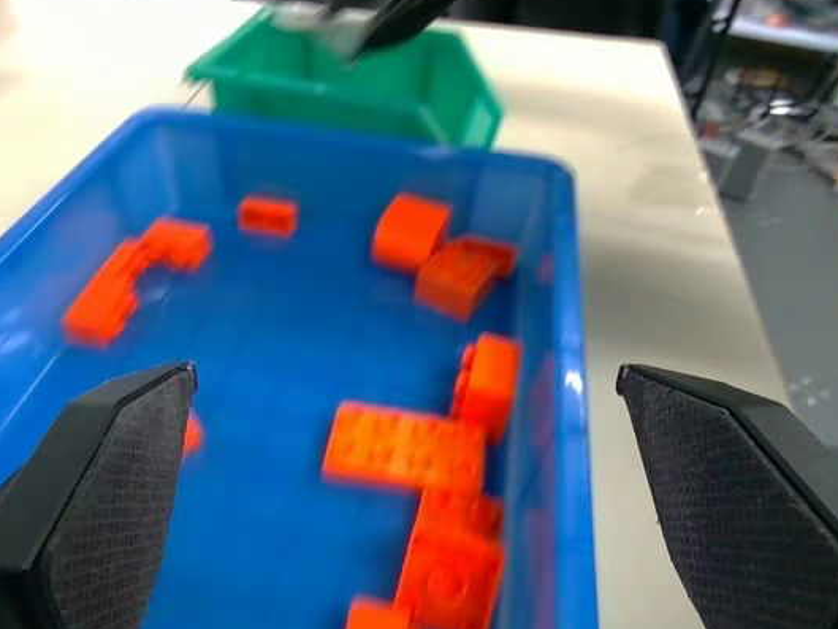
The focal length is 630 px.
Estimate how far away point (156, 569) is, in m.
0.082
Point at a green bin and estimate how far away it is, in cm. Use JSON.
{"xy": [438, 78], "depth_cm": 42.0}
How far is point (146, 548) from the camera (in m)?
0.078
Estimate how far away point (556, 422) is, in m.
0.190
